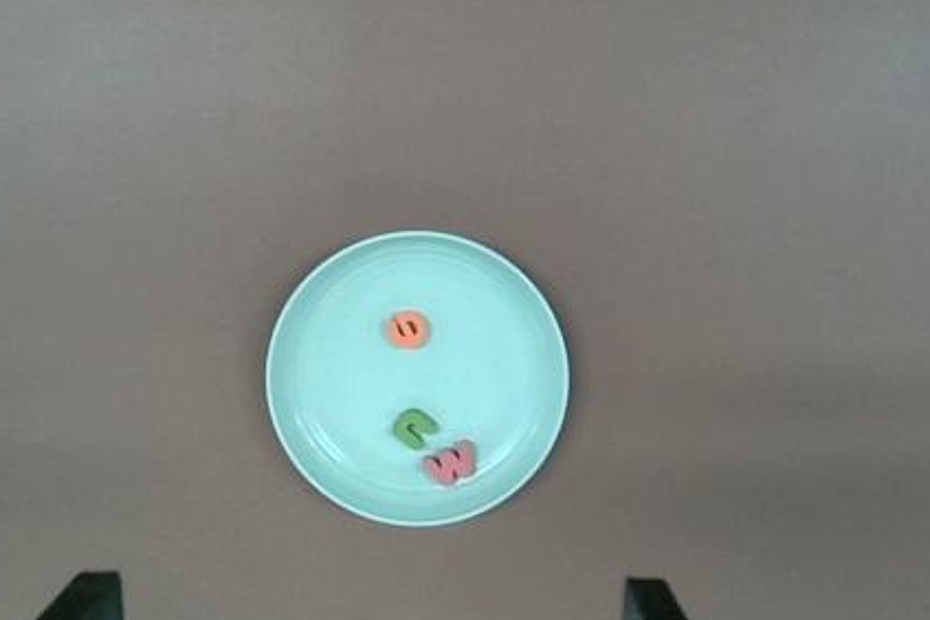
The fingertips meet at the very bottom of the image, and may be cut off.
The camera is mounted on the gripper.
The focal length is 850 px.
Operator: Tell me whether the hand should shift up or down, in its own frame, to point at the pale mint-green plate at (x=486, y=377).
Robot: Down
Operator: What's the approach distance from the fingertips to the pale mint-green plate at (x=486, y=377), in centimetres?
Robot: Around 40.8 centimetres
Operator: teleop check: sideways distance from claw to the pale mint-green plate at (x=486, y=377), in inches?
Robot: 1.9 inches to the right
